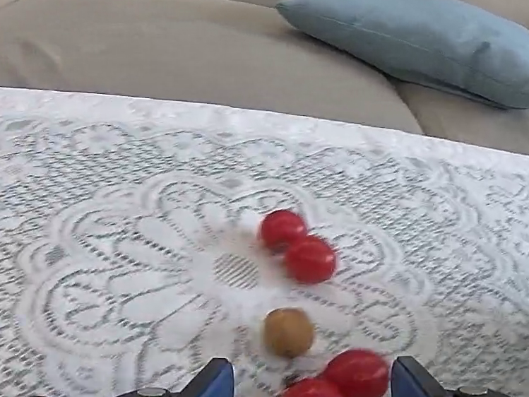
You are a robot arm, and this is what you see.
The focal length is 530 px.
quick q: the blue cushion @ (x=455, y=47) or the small red fruit @ (x=310, y=258), which is smaller in real life?
Answer:
small red fruit
Which way across the photo must the blue cushion @ (x=455, y=47) be dragged so that it reaches the small red fruit @ (x=310, y=258)? Answer right or left.
Answer:
left
The blue cushion @ (x=455, y=47) stays put while the small red fruit @ (x=310, y=258) is moved to it. Is that move closer to the camera or farther from the camera?
Answer:
farther
